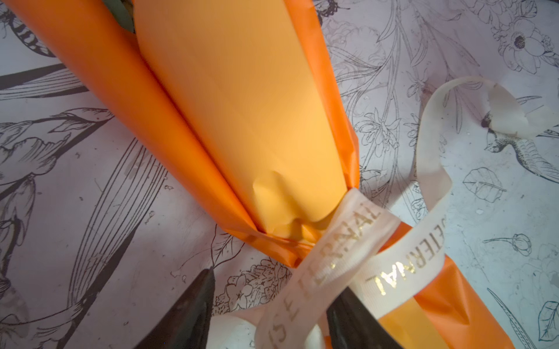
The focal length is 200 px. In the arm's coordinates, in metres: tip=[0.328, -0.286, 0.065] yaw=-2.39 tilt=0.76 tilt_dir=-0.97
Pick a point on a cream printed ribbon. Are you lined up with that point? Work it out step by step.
Cream printed ribbon: pixel (352, 253)
Going straight down, the gripper lands at: (256, 265)
Gap right in the picture ~ 0.028 m
Gap up in the picture ~ 0.015 m
Picture right, in the arm's axes = (cos(yaw), sin(yaw)) = (cos(-2.39), sin(-2.39)) = (-0.731, -0.683)
Picture up, in the arm's axes = (-sin(yaw), cos(yaw)) = (0.683, -0.731)
Move = gap right * picture right + gap up * picture up = 0.028 * (-0.731, -0.683) + 0.015 * (0.683, -0.731) = (-0.010, -0.030) m
Goal = tip + move = (0.328, -0.286) + (-0.010, -0.030) = (0.318, -0.316) m
Distance to move = sqrt((-0.010)**2 + (-0.030)**2) = 0.032 m
Lined up (within 0.02 m)? 0.032 >= 0.02, so no
